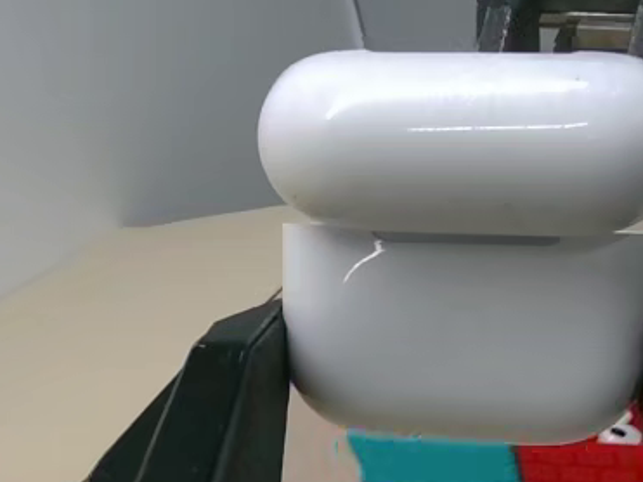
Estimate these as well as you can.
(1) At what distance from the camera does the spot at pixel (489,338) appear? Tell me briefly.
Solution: Roughly 8.5cm.
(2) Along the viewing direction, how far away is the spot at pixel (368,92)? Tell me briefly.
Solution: 7.7cm or so.
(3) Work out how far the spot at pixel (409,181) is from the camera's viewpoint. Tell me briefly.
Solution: Looks like 7.7cm.
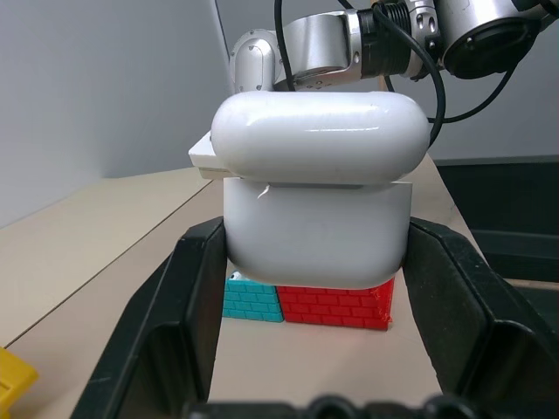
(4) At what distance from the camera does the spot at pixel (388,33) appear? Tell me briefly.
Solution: Roughly 28.8cm.
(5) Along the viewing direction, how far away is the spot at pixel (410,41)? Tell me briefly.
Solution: 27.8cm or so.
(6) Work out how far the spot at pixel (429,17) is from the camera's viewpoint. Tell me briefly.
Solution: Looks like 27.8cm.
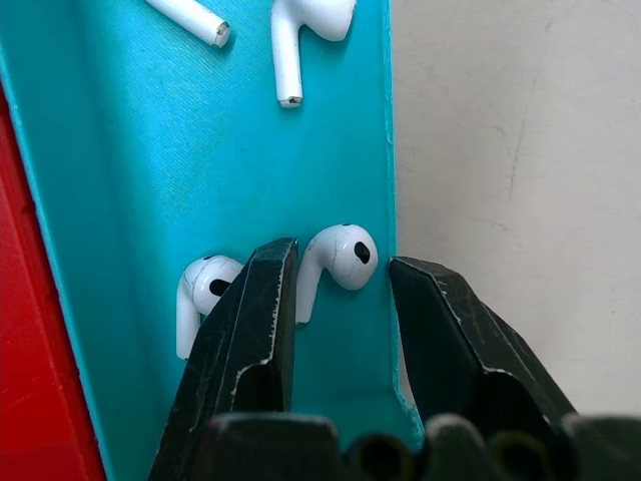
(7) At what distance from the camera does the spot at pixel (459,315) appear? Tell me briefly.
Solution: Roughly 6.8cm.
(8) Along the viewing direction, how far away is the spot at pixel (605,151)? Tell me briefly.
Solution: 11.6cm or so.
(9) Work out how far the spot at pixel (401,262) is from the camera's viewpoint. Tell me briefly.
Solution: Looks like 9.1cm.
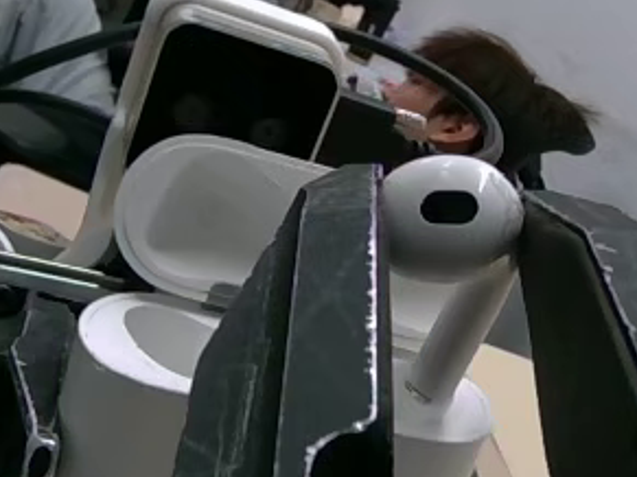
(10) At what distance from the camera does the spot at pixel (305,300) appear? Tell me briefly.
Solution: Roughly 7.0cm.
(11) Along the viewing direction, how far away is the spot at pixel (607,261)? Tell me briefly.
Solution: 7.5cm or so.
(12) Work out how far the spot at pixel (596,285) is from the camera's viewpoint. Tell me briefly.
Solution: Looks like 7.2cm.
